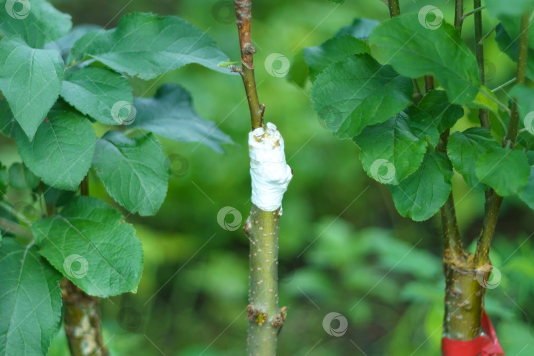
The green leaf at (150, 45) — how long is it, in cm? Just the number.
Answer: 9.0
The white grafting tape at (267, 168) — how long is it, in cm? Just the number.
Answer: 4.8
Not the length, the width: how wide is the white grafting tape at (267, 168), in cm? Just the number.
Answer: 2.1
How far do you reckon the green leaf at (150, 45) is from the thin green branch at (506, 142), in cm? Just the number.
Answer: 21.2
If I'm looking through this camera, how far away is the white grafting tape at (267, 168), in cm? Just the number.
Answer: 41.6
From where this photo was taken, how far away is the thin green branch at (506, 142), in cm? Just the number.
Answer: 42.1
